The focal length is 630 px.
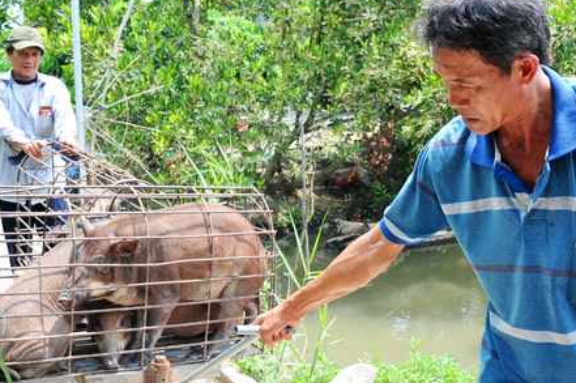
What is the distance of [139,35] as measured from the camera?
7.35 metres

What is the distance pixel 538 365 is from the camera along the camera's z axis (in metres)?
1.63

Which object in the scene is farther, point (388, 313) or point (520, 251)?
point (388, 313)

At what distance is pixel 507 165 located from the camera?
5.54 feet

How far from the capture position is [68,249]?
3061mm

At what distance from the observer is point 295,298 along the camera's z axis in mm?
2085

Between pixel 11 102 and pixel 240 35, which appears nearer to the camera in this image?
pixel 11 102

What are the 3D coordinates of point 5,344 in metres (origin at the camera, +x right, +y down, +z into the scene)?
(-1.31, 0.71, 2.85)

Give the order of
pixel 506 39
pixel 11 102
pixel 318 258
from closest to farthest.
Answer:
1. pixel 506 39
2. pixel 11 102
3. pixel 318 258

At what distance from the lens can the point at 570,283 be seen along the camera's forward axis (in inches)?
62.1

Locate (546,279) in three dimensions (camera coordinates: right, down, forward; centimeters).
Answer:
(65, 22, 159)

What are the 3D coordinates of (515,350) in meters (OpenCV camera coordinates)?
(0.62, 0.43, 1.71)

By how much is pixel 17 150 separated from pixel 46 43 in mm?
3355

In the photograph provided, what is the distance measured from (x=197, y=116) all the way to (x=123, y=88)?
2.77 feet

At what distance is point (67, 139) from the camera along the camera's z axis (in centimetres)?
429

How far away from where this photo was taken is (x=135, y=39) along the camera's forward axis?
23.8ft

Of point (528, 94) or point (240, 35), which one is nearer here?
point (528, 94)

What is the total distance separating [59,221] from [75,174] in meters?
0.45

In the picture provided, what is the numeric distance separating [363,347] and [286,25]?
419cm

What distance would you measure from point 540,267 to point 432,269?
839 centimetres

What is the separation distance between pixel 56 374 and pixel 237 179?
312cm

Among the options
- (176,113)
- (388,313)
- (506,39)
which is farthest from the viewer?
(388,313)

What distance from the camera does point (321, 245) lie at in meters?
10.2
